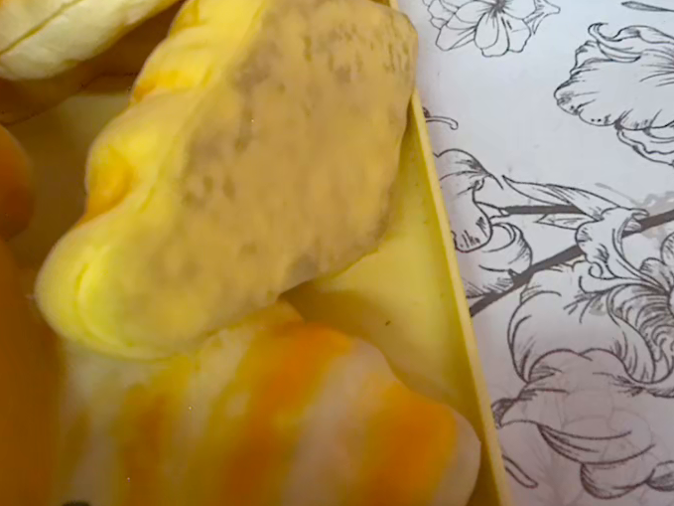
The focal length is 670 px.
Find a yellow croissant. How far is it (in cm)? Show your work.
Pixel: (259, 444)
Endpoints: (72, 493), (419, 393)
Apparent size = sqrt((419 - 72)**2 + (493 - 393)**2) = 361 px
Actual size ~ 7.1 cm
Depth = focal length * actual size / apparent size = 670 * 7.1 / 361 = 13.2 cm
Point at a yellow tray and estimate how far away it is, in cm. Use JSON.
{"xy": [392, 300], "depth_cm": 19.4}
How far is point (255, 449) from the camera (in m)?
0.134
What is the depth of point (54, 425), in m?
0.126
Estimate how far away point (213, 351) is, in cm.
14.2
